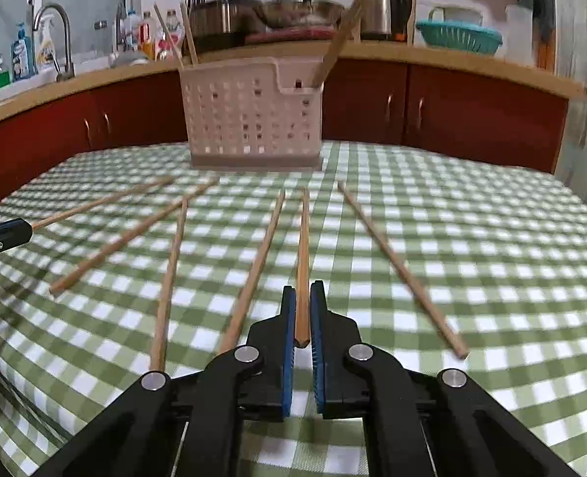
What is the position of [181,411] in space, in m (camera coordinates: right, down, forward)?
(-0.029, 0.044, 0.064)

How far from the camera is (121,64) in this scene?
2.707ft

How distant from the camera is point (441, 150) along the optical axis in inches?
23.66

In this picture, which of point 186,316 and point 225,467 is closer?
point 225,467

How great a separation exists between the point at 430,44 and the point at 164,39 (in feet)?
3.487

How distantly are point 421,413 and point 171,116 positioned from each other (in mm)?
1039

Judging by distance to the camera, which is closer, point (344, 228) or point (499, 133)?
point (344, 228)

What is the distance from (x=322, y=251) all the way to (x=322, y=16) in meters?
0.937

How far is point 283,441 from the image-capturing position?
4.56 inches

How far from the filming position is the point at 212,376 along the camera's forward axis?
0.070 meters

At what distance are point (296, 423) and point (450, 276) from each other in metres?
0.153

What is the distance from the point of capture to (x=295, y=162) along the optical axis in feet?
1.227

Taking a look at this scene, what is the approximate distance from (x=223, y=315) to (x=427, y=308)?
5.08 inches

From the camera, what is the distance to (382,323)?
17.2 centimetres

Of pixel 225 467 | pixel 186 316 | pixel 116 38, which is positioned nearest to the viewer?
pixel 225 467

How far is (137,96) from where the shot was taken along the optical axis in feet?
2.479

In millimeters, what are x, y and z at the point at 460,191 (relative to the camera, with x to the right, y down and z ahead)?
(206, -55, 327)

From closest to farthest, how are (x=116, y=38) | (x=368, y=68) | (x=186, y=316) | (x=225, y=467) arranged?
(x=225, y=467)
(x=186, y=316)
(x=368, y=68)
(x=116, y=38)

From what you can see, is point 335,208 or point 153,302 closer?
point 153,302

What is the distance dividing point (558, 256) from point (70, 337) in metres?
0.419

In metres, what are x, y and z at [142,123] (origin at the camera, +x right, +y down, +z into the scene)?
(-0.475, -0.351, 0.806)

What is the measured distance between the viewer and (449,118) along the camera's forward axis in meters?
0.553

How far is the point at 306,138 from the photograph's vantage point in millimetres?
357
